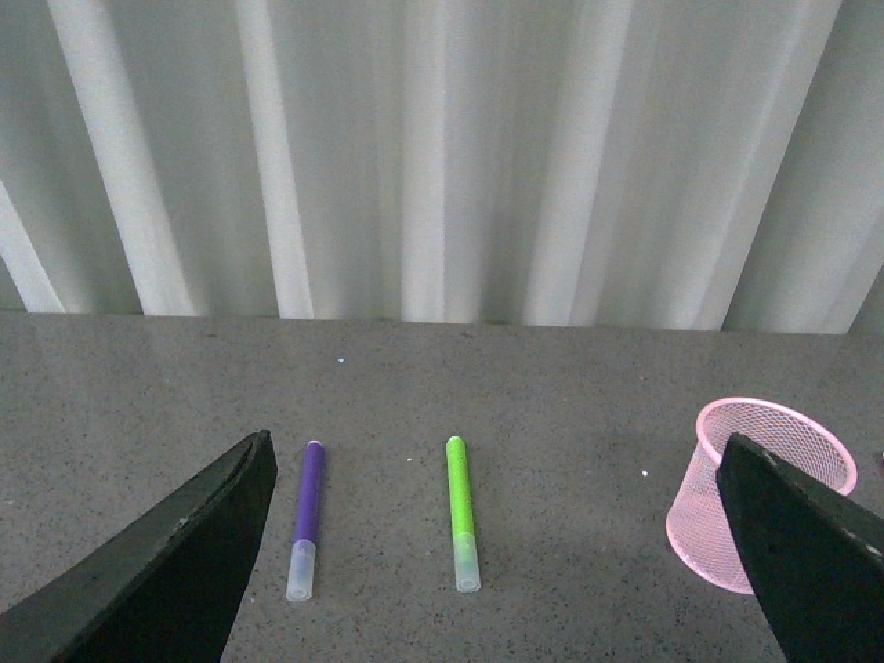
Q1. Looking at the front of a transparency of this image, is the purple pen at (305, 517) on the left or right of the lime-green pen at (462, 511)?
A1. left

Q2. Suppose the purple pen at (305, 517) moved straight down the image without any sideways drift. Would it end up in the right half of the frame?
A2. no

